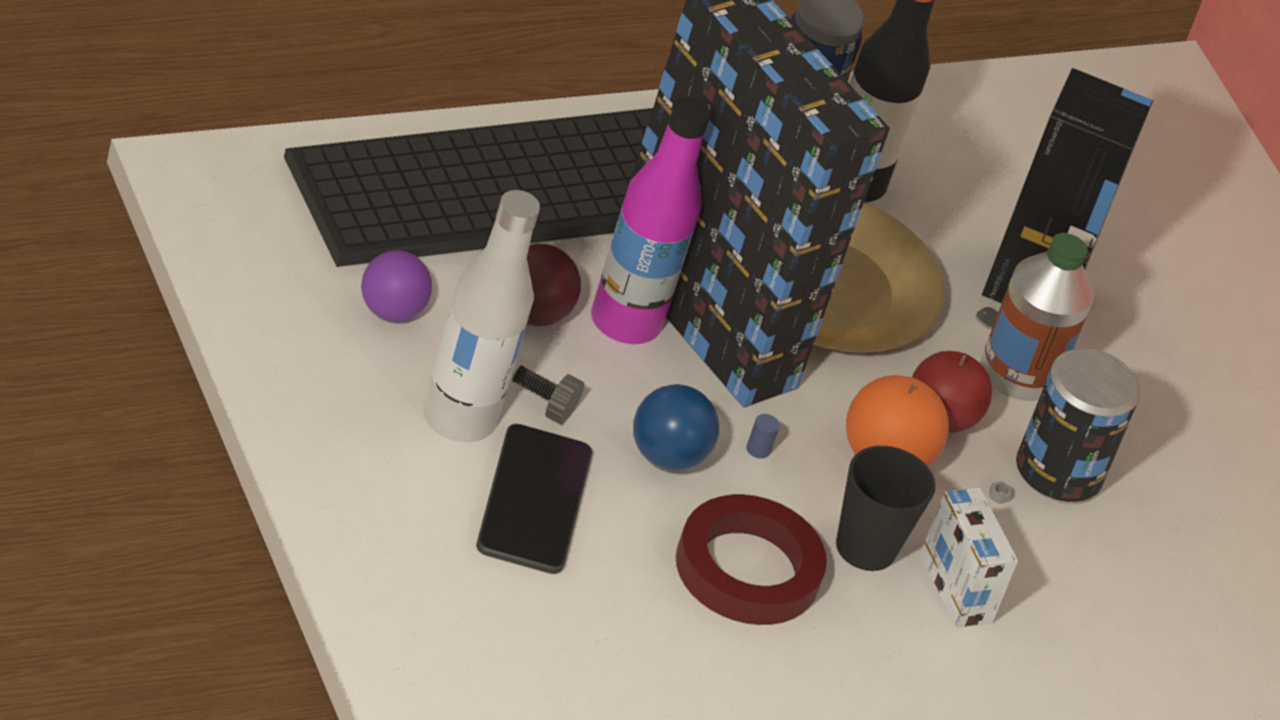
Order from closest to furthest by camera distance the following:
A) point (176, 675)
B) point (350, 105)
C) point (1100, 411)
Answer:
point (1100, 411) < point (176, 675) < point (350, 105)

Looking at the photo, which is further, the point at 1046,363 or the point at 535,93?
the point at 535,93

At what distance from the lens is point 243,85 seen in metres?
5.297

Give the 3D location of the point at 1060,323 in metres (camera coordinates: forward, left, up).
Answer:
(3.906, -0.340, 0.030)

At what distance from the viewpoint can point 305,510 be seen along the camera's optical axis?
145.55 inches

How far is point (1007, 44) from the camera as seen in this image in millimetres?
5647

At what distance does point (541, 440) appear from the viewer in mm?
3796

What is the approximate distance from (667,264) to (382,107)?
1.518 metres

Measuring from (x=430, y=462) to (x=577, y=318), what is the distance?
0.221 meters

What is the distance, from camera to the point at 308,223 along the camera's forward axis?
154.46 inches

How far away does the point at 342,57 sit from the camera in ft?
17.606

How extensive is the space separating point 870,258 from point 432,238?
38.0 cm

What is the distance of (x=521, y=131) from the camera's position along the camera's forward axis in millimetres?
4035

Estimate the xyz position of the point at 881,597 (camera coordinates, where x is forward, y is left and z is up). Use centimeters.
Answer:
(377.0, -18.8, -18.5)

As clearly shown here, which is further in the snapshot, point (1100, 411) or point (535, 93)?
point (535, 93)

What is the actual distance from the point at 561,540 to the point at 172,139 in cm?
51.0

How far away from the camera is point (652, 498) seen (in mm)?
3790
